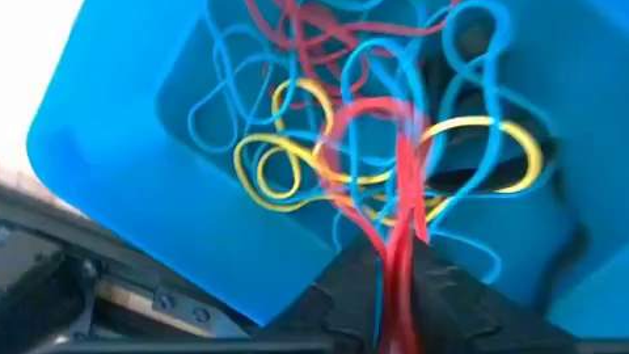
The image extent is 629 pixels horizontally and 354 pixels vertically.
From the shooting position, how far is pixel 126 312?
0.261 m

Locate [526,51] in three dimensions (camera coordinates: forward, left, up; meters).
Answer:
(0.174, -0.090, 0.053)

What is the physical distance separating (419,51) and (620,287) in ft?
0.486

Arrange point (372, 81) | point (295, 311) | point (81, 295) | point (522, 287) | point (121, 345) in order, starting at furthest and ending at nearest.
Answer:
point (81, 295) > point (522, 287) > point (372, 81) > point (295, 311) > point (121, 345)

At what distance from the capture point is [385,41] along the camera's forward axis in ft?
0.574

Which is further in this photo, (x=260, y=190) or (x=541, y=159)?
(x=260, y=190)

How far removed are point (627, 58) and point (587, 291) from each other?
4.54 inches

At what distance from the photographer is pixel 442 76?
0.171m

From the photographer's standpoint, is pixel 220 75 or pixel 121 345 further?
pixel 220 75

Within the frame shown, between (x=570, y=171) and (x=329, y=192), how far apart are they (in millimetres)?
115

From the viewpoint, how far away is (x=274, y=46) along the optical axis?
0.621ft

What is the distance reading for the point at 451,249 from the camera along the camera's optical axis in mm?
215

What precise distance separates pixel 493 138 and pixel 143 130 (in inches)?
6.36

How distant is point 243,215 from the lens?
0.708ft

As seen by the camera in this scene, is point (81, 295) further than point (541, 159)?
Yes

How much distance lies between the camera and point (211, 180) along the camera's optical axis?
0.728ft

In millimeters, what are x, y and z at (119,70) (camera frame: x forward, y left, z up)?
(176, 78, 43)

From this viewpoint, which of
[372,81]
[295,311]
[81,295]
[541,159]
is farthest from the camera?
[81,295]

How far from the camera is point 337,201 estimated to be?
0.210m

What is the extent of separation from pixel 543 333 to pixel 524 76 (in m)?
0.151

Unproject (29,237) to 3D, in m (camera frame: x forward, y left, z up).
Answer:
(0.230, 0.148, -0.032)

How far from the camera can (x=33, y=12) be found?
0.210 m

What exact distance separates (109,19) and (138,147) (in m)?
0.072
